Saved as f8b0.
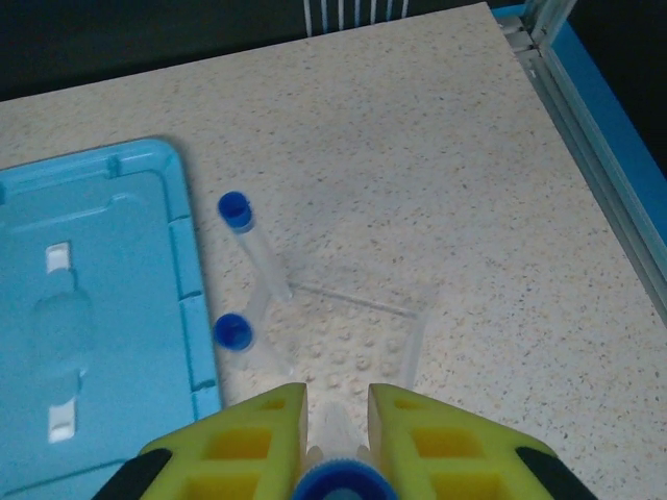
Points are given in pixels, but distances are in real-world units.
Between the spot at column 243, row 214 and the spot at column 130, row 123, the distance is 30 cm.
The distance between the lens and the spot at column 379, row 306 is 34 cm.
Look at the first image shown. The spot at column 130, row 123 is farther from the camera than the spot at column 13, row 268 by 6 cm.
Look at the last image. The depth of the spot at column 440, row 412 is 7 cm.
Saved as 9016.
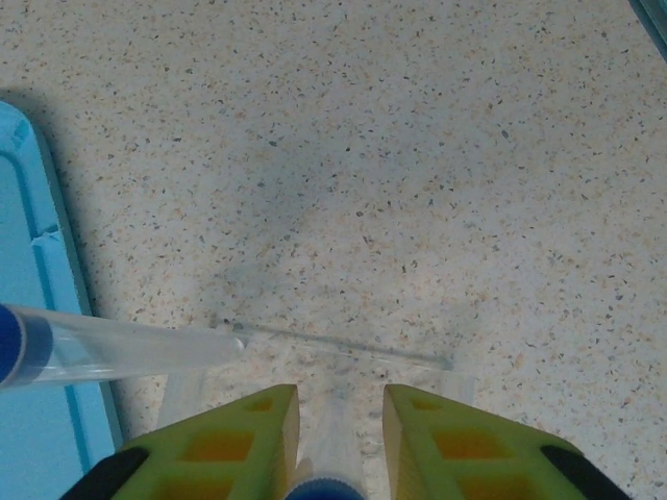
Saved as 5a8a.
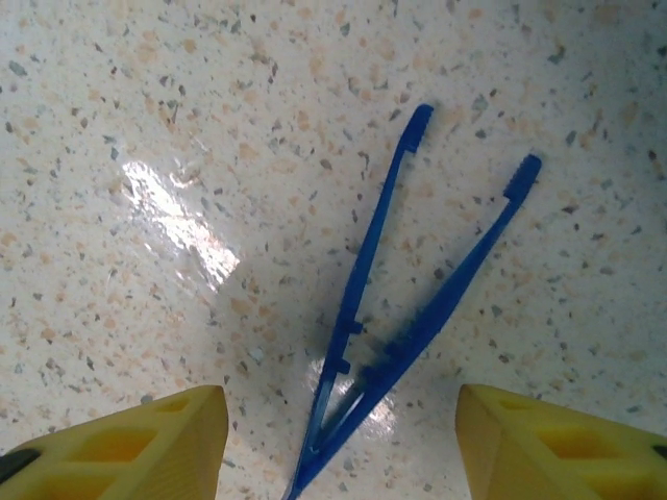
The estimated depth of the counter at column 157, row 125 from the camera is 9 cm.
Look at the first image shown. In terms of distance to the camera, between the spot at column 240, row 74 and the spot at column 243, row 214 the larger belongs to the spot at column 240, row 74.
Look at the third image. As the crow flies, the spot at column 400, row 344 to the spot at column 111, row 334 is 8 cm.
